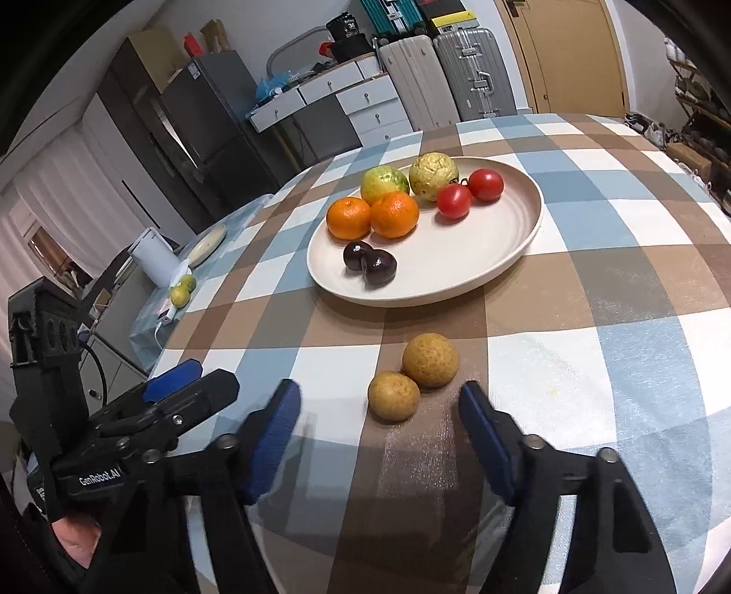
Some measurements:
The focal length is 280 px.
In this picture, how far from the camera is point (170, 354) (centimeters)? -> 29.7 centimeters.
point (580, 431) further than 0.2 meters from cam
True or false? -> False.
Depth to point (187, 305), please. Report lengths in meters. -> 0.629 meters.
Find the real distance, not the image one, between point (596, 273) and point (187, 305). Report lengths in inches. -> 32.3 inches.
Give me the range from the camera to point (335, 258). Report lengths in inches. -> 9.5 inches.
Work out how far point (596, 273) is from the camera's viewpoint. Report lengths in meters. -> 0.144 meters.
